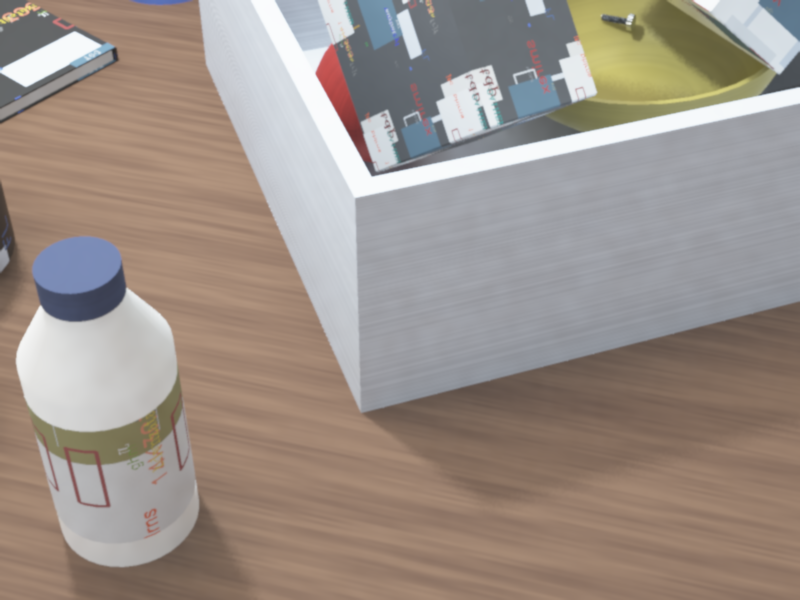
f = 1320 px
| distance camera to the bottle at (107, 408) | 46.0 cm |
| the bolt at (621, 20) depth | 76.5 cm |
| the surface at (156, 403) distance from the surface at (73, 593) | 9.3 cm |
